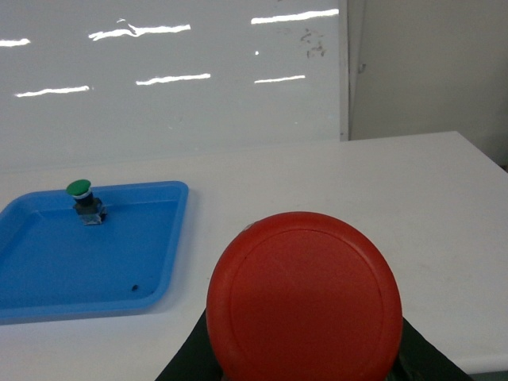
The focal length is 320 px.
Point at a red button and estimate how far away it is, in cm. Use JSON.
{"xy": [305, 306], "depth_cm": 6.4}
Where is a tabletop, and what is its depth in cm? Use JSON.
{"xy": [333, 191], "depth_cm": 59.1}
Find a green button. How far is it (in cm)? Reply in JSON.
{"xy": [83, 199], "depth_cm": 51.1}
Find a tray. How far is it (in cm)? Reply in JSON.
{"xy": [151, 261], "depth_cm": 47.7}
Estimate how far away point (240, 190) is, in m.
0.608
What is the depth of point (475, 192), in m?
0.568
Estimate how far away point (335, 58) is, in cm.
68.1
